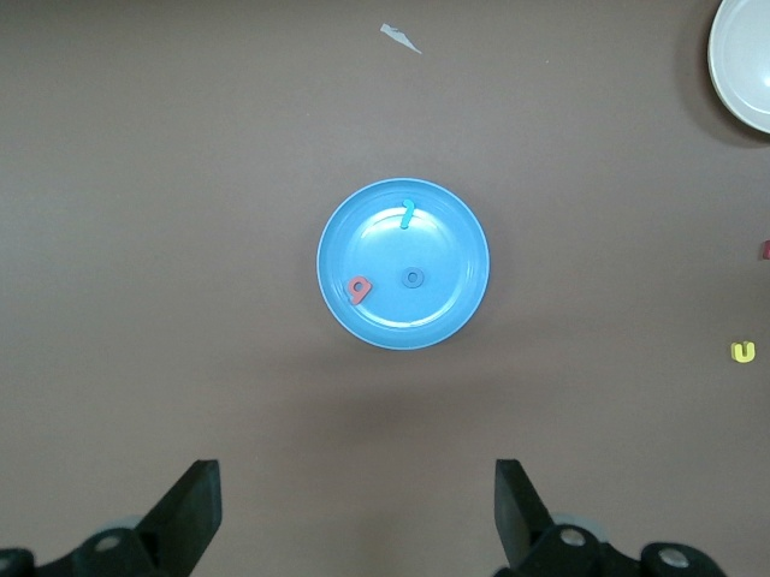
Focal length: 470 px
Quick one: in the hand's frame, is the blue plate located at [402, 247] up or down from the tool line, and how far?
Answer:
8 centimeters up.
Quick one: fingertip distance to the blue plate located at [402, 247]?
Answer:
41 centimeters.
